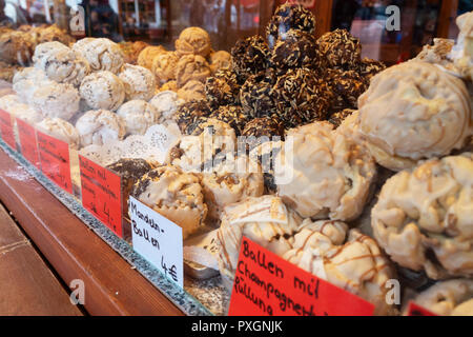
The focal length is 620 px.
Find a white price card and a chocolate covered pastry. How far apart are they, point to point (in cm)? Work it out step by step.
White price card: at (157, 240), depth ≈ 57.9 cm
Chocolate covered pastry: at (173, 197), depth ≈ 61.5 cm
Gap in the image plane ≈ 4.1 cm
Depth gap = 61.5 − 57.9 = 3.6 cm
Distance = √(gap in the image plane² + depth gap²) = √(4.1² + 3.6²) = 5.5 cm
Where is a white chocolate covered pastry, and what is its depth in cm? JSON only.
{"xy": [344, 260], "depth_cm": 47.1}
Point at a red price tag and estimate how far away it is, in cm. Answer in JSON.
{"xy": [286, 289], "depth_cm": 47.8}
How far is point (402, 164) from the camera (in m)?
0.48
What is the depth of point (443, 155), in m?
0.46
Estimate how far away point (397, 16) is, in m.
0.75
